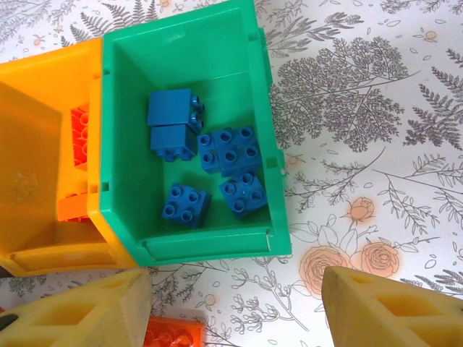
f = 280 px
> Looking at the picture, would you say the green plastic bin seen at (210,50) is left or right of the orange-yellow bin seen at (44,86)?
right
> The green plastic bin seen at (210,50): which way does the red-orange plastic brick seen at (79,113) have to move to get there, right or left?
right
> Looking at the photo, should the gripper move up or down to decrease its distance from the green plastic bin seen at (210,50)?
up
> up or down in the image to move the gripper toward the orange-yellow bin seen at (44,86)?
up
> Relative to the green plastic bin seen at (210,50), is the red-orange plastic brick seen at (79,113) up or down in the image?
down
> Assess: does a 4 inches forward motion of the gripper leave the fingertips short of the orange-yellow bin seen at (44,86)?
yep
